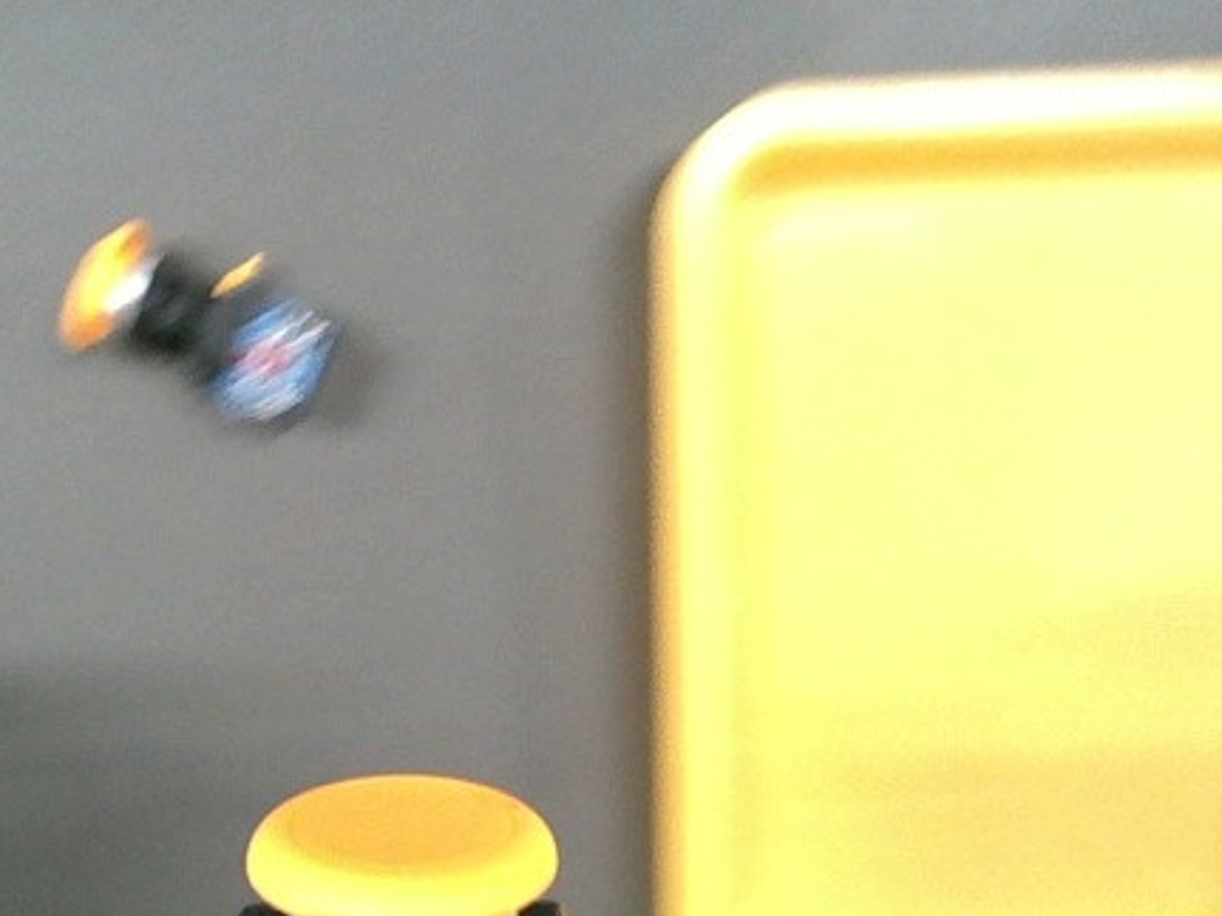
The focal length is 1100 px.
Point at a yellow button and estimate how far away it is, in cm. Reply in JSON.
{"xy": [395, 863], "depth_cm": 13.8}
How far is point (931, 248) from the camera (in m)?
0.36
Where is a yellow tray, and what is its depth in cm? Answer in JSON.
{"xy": [1005, 336], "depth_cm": 36.3}
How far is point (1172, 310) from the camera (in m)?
0.36
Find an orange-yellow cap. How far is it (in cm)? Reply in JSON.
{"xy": [86, 321], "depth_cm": 34.3}
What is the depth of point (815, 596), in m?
0.38
